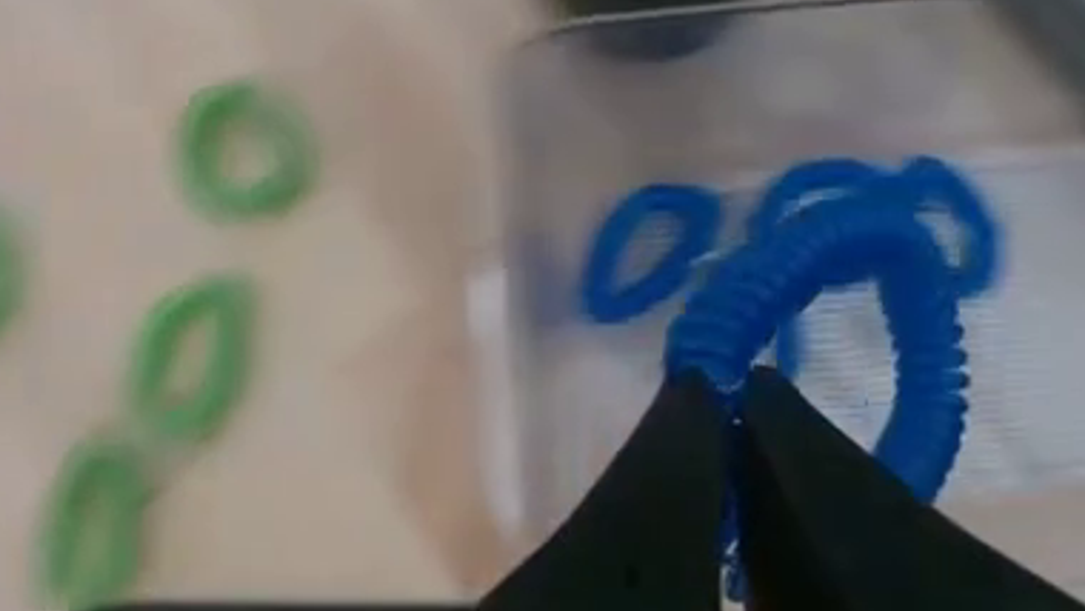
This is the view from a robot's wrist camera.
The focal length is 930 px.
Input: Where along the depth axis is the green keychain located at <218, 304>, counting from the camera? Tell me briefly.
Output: The depth is 33.6 cm.
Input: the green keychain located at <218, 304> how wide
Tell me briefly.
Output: My estimate is 4.1 cm.
